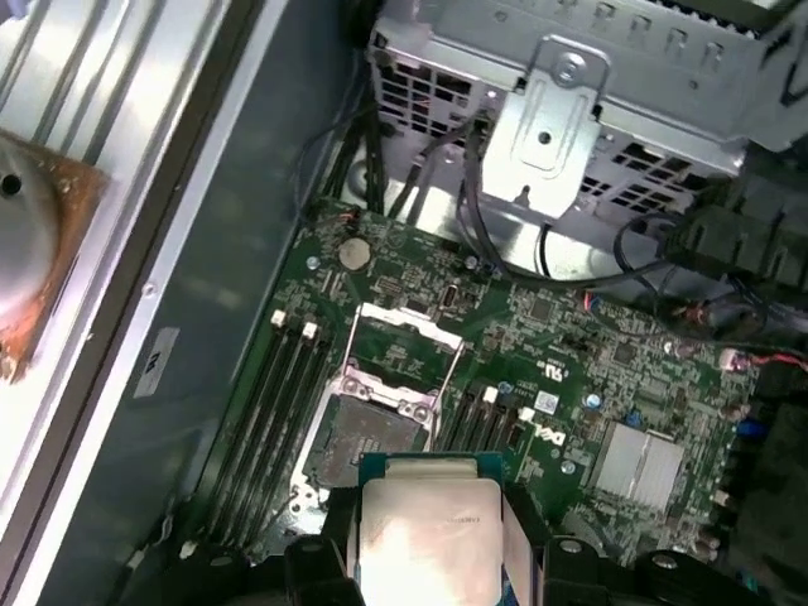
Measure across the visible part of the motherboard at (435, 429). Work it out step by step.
True size ≈ 30.4 cm
Edges: (245, 360), (707, 529)
Size in the image = √((707 − 245)² + (529 − 360)²) = 492 px
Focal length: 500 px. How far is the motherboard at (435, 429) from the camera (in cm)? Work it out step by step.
Depth = focal length × true size ÷ size in the image = 500 × 30.4 ÷ 492 = 30.9 cm
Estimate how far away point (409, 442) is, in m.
0.308
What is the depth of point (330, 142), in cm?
32.4
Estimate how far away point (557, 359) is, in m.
0.314
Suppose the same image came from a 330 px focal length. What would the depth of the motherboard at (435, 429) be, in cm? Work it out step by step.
Depth = focal length × true size ÷ size in the image = 330 × 30.4 ÷ 492 = 20.4 cm
